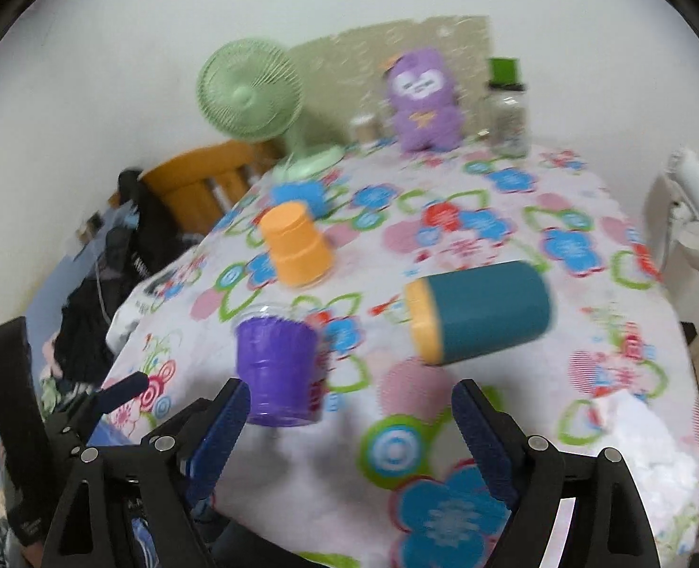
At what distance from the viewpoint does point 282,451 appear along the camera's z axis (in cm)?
19.4

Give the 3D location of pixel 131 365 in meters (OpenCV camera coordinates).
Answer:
(-0.308, 0.108, 0.315)

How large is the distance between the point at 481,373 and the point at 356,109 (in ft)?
2.03

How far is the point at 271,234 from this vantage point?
0.921 ft

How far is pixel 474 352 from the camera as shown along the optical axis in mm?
190

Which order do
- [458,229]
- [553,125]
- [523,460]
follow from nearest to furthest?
[523,460]
[458,229]
[553,125]

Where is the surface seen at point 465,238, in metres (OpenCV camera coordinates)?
(0.129, -0.052, 0.308)

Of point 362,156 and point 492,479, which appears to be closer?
point 492,479

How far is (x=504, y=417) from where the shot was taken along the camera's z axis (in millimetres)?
80

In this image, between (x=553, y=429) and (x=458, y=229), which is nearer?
(x=553, y=429)

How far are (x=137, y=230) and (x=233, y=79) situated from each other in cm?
67.3

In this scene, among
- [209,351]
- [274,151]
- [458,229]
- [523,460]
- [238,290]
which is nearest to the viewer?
[523,460]

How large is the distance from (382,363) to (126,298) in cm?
91.6

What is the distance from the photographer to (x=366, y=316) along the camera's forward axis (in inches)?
10.59

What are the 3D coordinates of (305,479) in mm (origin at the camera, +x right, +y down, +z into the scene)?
(-32, 139, 174)

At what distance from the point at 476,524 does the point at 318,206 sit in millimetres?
394

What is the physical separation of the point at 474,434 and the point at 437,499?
10.2 cm

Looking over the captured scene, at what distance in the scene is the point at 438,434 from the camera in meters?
0.17

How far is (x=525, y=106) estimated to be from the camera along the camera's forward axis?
35.8cm

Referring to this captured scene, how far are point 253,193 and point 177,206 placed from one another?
551 millimetres

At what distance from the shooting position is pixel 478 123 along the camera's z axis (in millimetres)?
524

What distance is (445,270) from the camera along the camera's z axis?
283 mm
